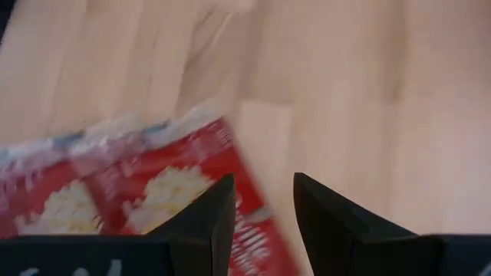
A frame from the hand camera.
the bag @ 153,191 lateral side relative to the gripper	Left.
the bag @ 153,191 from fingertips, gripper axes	Left by 75 mm; down by 41 mm; forward by 57 mm.
